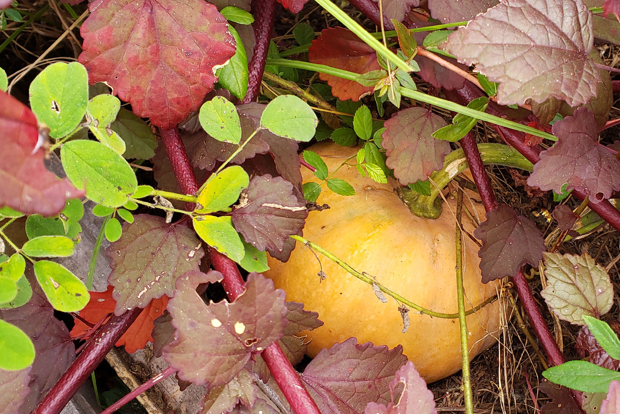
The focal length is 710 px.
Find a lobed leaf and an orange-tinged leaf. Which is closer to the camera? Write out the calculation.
Lobed leaf: at (150, 260), depth ~ 49.1 cm
Orange-tinged leaf: at (108, 307), depth ~ 57.7 cm
Comparison: 49.1 < 57.7
Answer: lobed leaf
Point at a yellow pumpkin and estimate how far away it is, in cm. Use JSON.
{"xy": [394, 267], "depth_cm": 66.8}
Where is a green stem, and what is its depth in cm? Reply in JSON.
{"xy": [383, 287], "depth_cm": 56.6}
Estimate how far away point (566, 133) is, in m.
0.508
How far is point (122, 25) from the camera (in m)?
0.481
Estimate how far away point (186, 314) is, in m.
0.427
